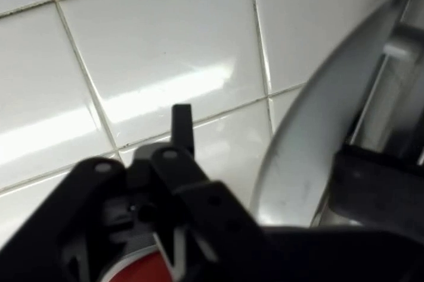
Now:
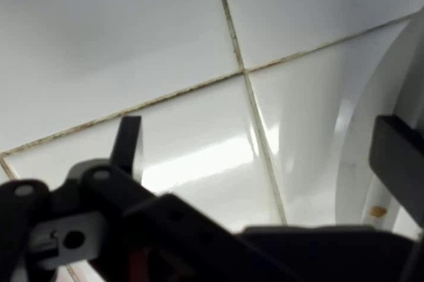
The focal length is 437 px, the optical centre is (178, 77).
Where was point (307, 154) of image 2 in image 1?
[118, 72]
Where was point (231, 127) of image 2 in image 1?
[50, 47]
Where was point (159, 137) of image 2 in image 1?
out of view
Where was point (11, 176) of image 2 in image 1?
out of view
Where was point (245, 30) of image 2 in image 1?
out of view
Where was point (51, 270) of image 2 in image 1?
on the gripper
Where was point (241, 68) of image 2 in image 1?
out of view
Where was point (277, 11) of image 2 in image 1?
out of view
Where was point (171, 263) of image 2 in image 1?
on the gripper
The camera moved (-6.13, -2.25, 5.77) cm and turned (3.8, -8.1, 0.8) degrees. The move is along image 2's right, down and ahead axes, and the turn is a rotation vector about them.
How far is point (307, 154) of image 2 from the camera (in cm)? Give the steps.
Match in image 1: (118, 72)
Lens distortion: small
Corrected for the turn = (118, 72) rotated by (-3.8, 8.1, -0.8) degrees = (180, 101)
Shift in x = 180 - 307 = -127 px
Pixels from centre = 180 - 178 = 2 px
Depth = (focal length * move right - pixels from centre * move ahead) / shift = (437 * (-6.13) - 2 * 5.77) / (-127) = (-2678.81 - 11.54) / (-127) = -2690.35 / (-127) = 21.2 cm
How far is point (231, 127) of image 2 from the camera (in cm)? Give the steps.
Match in image 1: (50, 47)
Lens distortion: small
Corrected for the turn = (50, 47) rotated by (-3.8, 8.1, -0.8) degrees = (115, 78)
Shift in x = 115 - 231 = -116 px
Pixels from centre = 115 - 178 = -63 px
Depth = (focal length * move right - pixels from centre * move ahead) / shift = (437 * (-6.13) - (-63) * 5.77) / (-116) = (-2678.81 - (-363.51)) / (-116) = -2315.3 / (-116) = 20.0 cm
